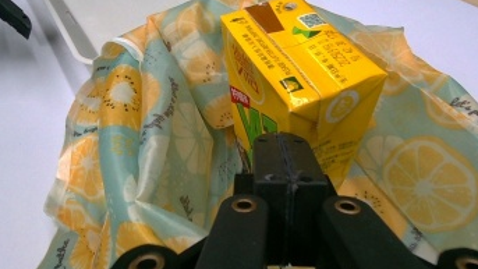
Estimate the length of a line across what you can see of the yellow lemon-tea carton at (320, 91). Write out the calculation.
Real size ≈ 6.7 cm
Endpoints: (226, 62), (374, 108)
Apparent size = √((374 - 226)² + (108 - 62)²) = 155 px
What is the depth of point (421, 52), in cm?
27.8
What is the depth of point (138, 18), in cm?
32.7
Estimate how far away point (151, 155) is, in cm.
12.2
